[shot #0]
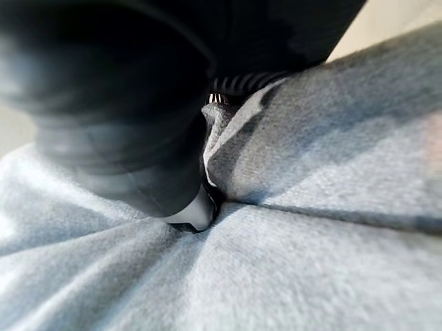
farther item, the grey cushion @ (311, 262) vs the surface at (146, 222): the surface at (146, 222)
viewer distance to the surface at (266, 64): 2.8 inches
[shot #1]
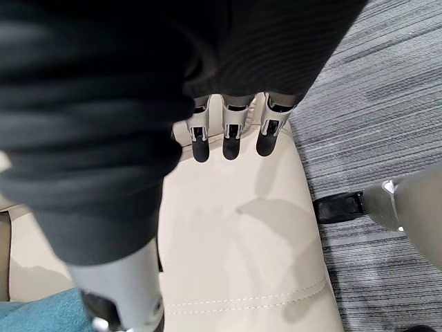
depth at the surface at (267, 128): 5.5 inches
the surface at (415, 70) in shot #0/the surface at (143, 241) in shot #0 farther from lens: the surface at (143, 241) in shot #0
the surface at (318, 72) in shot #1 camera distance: 3.1 inches
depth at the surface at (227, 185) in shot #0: 3.3 inches
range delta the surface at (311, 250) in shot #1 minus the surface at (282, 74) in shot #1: 6.2 inches
